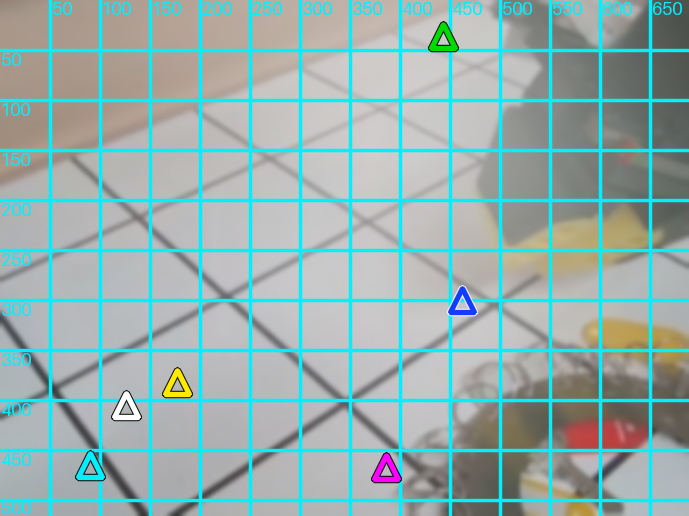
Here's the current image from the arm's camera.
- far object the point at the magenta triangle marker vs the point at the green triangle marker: the point at the green triangle marker
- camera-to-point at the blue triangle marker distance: 391 mm
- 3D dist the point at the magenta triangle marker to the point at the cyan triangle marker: 128 mm
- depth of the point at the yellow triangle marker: 354 mm
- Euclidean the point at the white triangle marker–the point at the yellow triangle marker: 26 mm
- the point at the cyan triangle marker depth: 317 mm
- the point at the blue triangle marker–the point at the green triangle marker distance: 341 mm
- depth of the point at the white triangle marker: 343 mm
